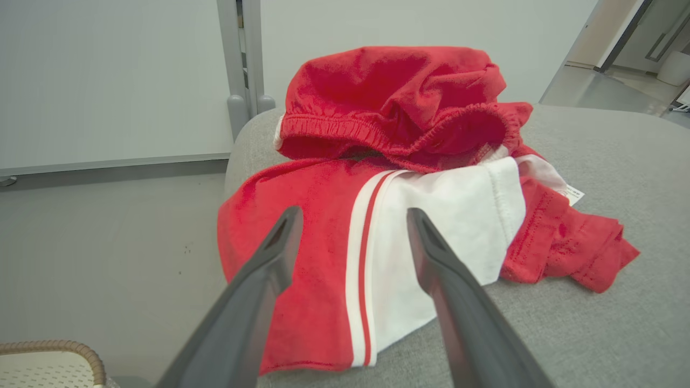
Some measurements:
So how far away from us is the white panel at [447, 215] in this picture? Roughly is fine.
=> 0.15 m
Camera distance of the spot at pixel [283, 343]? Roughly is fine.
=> 0.12 m
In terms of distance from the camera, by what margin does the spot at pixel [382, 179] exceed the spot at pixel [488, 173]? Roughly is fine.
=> 0.03 m
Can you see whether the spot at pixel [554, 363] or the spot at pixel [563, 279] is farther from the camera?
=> the spot at pixel [563, 279]
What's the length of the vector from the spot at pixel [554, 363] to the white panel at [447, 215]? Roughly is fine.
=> 0.11 m
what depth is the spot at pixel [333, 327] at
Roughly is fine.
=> 0.13 m
